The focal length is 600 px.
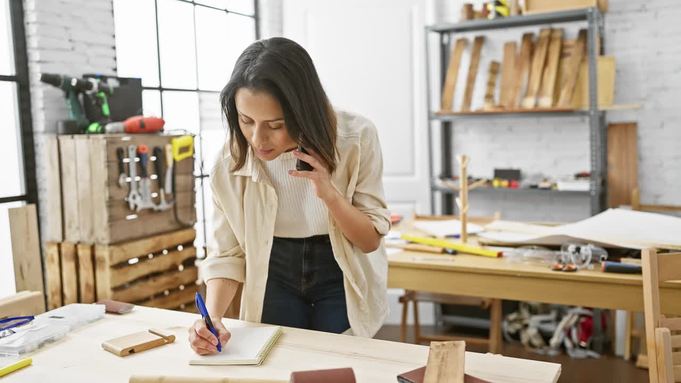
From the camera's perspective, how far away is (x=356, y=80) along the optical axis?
182 inches

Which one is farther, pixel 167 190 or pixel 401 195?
pixel 401 195

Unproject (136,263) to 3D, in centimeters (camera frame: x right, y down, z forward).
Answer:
(-98, 35, 289)

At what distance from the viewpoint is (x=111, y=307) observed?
1.70 m

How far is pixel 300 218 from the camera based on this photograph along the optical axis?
5.51 feet

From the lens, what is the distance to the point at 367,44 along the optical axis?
4.57 m

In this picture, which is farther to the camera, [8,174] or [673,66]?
[673,66]

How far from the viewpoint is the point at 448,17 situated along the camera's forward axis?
4.61 m

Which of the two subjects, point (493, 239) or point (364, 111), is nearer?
point (493, 239)

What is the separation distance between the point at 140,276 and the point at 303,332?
5.53ft

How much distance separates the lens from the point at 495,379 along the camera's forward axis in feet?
3.89

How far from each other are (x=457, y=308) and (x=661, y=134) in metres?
1.86

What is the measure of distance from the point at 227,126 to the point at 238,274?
40 centimetres

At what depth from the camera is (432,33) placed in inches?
179

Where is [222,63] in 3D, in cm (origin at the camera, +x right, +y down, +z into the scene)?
(-89, -97, 450)

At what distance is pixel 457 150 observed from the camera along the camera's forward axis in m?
4.71

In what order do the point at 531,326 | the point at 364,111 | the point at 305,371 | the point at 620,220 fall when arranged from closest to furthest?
the point at 305,371, the point at 620,220, the point at 531,326, the point at 364,111

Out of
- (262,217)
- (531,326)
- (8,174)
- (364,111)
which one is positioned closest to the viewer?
(262,217)

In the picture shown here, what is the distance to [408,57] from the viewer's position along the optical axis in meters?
4.52

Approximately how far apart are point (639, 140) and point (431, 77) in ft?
5.09

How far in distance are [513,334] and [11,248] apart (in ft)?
10.2

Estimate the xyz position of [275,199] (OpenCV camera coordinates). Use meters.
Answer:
(-0.18, 0.02, 1.64)

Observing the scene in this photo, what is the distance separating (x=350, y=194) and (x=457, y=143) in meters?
3.22
